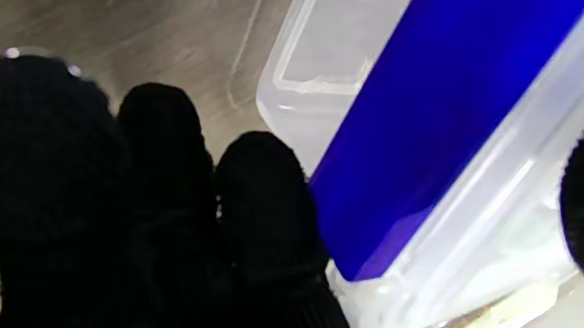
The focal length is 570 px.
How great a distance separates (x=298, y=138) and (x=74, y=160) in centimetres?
13.3

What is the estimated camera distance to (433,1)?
3.56 inches

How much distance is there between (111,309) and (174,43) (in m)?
0.089

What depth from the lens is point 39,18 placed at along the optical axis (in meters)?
0.111

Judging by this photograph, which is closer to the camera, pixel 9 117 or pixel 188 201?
pixel 9 117

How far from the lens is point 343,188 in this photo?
0.106 m

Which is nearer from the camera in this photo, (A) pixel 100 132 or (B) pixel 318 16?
(A) pixel 100 132

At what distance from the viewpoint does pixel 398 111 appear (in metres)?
0.095

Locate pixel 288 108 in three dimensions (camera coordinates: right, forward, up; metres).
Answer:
(-0.002, 0.181, 0.018)

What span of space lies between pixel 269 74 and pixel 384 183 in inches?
3.00

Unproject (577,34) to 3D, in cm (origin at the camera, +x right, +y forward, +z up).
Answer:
(4.4, 9.8, 2.1)

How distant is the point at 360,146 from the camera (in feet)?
0.331

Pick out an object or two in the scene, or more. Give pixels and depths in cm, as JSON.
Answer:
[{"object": "box", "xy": [350, 8], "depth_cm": 16.8}]

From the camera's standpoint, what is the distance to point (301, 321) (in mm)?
87

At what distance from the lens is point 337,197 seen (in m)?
0.107

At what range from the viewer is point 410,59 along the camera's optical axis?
93mm

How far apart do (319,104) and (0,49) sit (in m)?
0.105

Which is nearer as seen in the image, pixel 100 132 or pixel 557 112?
pixel 100 132
